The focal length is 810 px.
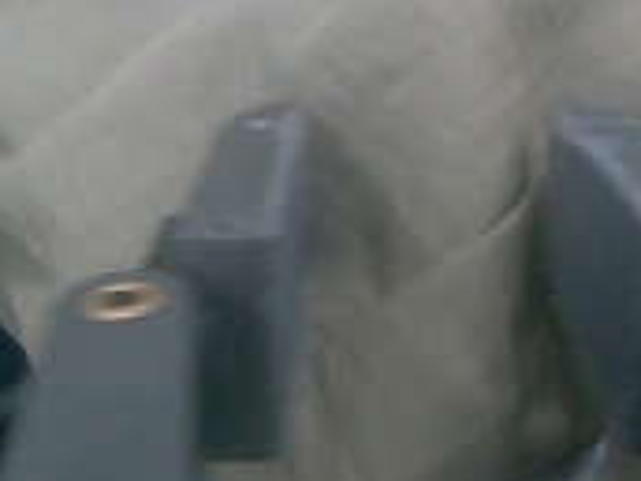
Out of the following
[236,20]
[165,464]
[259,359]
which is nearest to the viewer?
[165,464]

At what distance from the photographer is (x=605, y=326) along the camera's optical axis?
0.081 m

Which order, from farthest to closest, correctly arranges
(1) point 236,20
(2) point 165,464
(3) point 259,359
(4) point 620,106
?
1. (1) point 236,20
2. (4) point 620,106
3. (3) point 259,359
4. (2) point 165,464

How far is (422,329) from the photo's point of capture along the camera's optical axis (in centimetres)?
9.8

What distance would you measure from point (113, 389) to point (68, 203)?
60mm

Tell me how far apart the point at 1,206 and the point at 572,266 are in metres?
0.083

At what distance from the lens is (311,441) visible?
100 mm

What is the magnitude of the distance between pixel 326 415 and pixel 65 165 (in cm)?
5.4

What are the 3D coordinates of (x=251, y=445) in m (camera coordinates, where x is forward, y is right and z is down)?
(0.081, -0.007, 0.020)

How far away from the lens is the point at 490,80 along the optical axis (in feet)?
0.328

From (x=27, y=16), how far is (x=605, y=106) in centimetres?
10.2

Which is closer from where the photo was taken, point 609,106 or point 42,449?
point 42,449

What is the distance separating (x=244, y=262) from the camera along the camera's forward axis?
7.6cm

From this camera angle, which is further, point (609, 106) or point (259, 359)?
point (609, 106)

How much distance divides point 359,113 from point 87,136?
0.143 ft

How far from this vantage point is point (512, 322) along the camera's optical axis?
9.8cm

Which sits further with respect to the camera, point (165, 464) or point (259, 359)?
point (259, 359)

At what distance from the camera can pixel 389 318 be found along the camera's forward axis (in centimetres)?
10.0

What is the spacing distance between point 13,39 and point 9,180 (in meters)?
0.034

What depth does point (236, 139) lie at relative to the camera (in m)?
0.097

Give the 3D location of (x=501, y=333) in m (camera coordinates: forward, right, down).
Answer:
(0.097, 0.022, 0.011)

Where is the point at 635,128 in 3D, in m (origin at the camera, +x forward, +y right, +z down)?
(0.090, 0.036, -0.013)

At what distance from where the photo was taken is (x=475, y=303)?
0.097m
